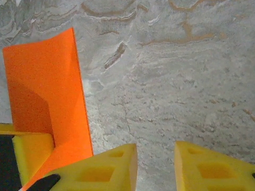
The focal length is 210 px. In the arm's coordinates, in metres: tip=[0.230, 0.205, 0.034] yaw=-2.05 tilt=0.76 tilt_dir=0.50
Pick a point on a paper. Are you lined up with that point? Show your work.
Paper: at (48, 91)
Where the gripper would land if lowered straight down: (178, 139)
Gap right in the picture ≈ -0.127 m
Gap up in the picture ≈ 0.019 m
Picture right, in the arm's axes = (cos(yaw), sin(yaw)) = (cos(-2.05), sin(-2.05)) = (-0.461, -0.887)
Picture up, in the arm's axes = (-sin(yaw), cos(yaw)) = (0.887, -0.461)
Move = gap right · picture right + gap up · picture up = -0.127 · (-0.461, -0.887) + 0.019 · (0.887, -0.461) = (0.075, 0.104) m
New position = tip + move = (0.230, 0.205) + (0.075, 0.104) = (0.305, 0.309) m
Length of the move = √(0.075² + 0.104²) = 0.128 m
Lined up (within 0.02 m)? 0.128 ≥ 0.02, so no
